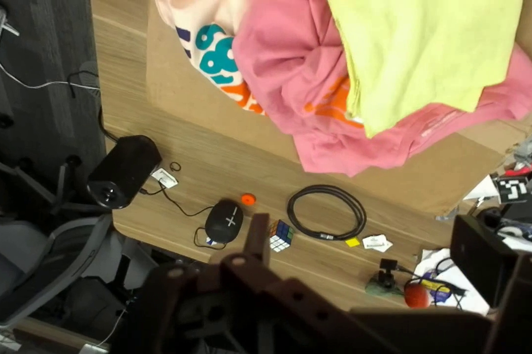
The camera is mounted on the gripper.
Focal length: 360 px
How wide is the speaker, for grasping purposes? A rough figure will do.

About 94 mm, judging by the image.

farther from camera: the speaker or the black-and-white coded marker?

the speaker

